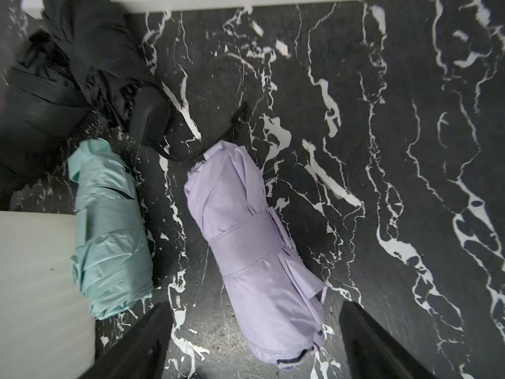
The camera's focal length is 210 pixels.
What's the real length of the mint umbrella located at (110, 236), longest dimension? Give it in m. Format: JSON
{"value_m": 0.167}

